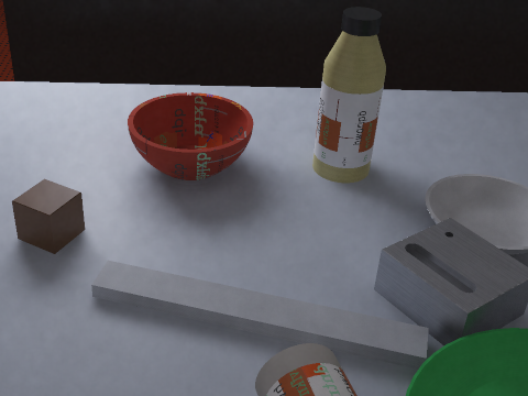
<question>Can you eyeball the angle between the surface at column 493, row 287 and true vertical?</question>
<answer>90 deg.</answer>
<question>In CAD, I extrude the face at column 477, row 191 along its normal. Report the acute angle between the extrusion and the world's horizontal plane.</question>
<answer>48 deg.</answer>
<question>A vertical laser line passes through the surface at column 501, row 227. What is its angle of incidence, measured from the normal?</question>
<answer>0 deg.</answer>
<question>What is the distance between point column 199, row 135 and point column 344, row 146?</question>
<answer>13.8 cm.</answer>
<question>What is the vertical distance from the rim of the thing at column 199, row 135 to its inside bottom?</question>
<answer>4.0 cm.</answer>
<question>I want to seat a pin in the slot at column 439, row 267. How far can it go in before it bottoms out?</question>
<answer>0.5 cm.</answer>
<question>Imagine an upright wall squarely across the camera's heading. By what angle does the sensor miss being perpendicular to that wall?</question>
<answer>56 deg.</answer>
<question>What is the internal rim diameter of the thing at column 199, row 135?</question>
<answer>9.8 cm.</answer>
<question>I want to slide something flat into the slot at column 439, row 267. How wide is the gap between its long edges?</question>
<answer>1.3 cm.</answer>
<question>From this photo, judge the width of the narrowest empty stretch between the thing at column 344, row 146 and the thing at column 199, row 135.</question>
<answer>5.5 cm.</answer>
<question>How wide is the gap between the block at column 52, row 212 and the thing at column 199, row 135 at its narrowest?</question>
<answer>7.4 cm.</answer>
